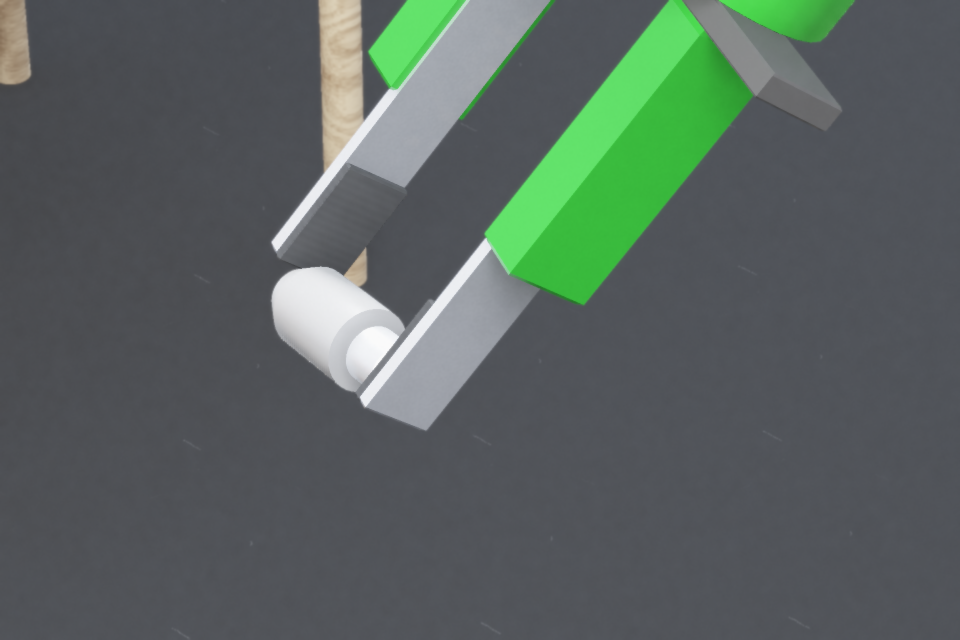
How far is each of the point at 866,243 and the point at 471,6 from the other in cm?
194.8

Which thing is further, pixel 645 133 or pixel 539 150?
pixel 539 150

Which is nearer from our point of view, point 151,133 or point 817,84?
point 817,84

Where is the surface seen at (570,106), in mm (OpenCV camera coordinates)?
(69, -162, 2856)

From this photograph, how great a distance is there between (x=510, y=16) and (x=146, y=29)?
218.6 cm

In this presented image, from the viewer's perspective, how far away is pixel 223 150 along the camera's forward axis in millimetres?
2807

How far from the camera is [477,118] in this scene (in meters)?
2.843

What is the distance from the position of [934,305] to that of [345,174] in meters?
1.885

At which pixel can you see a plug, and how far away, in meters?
(333, 324), 0.777 meters

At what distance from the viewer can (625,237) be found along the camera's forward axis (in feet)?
2.444

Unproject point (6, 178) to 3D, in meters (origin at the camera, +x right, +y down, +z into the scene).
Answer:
(-0.349, -0.104, 2.776)

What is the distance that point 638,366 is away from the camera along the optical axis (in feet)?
8.482

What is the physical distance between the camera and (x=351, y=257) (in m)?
0.806

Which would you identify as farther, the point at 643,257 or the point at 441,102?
the point at 643,257

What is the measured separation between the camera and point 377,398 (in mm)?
762

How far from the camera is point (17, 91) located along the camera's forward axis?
2874 mm

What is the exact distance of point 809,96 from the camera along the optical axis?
2.326ft

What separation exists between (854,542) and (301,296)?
1.671 meters
